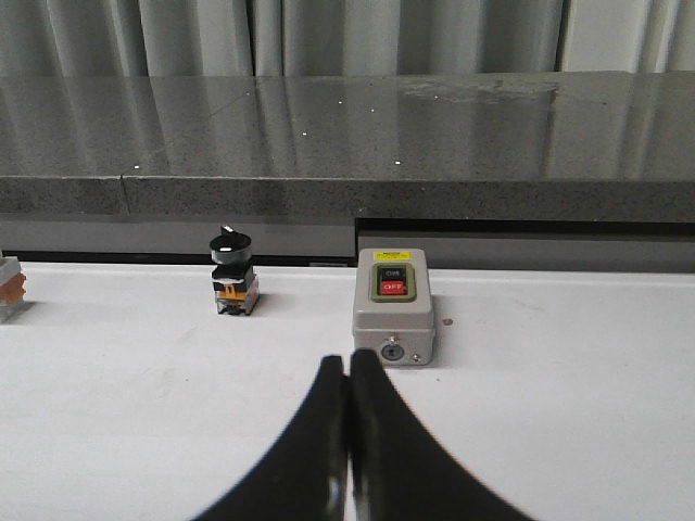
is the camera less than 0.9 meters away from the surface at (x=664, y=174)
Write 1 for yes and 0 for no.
1

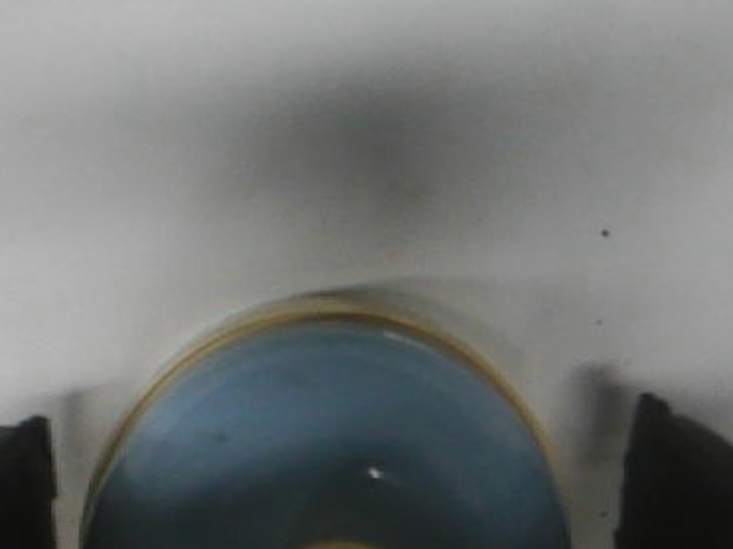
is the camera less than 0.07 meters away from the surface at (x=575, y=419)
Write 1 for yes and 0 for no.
0

